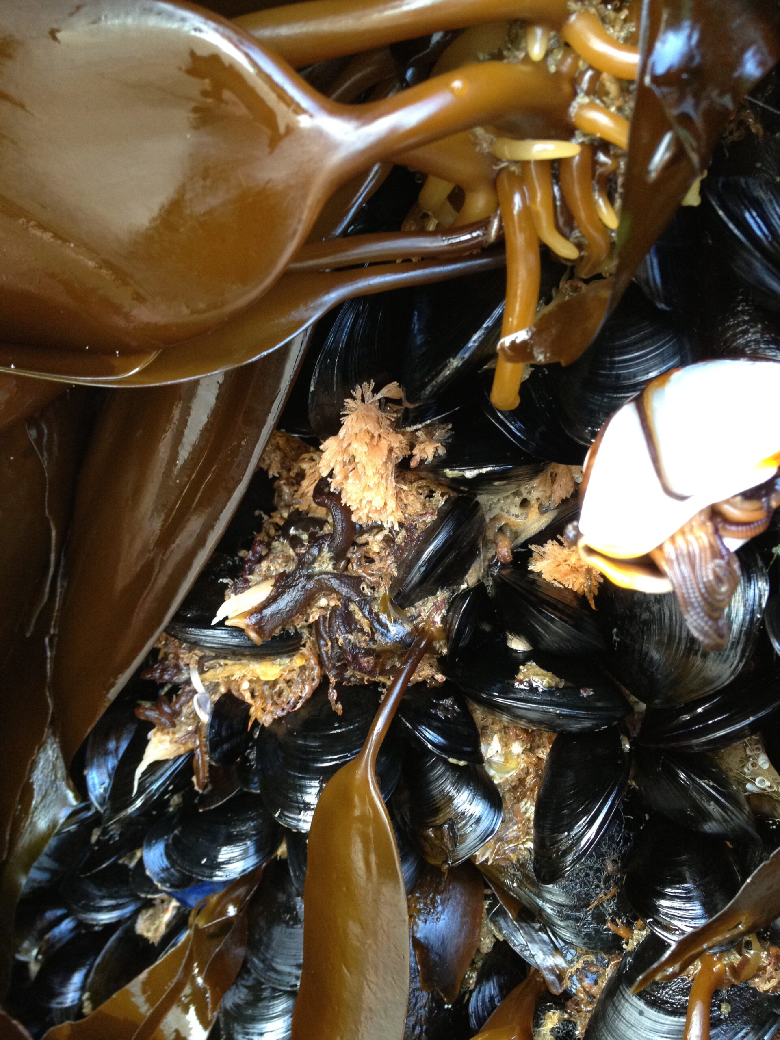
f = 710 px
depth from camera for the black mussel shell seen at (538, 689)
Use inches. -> 5.9 inches
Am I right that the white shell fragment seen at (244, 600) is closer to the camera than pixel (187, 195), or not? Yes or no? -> No
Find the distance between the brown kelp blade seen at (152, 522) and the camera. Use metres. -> 0.147 metres
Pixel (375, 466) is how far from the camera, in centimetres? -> 13.9 centimetres
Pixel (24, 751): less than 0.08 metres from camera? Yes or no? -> No
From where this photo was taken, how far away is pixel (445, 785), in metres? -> 0.168 metres
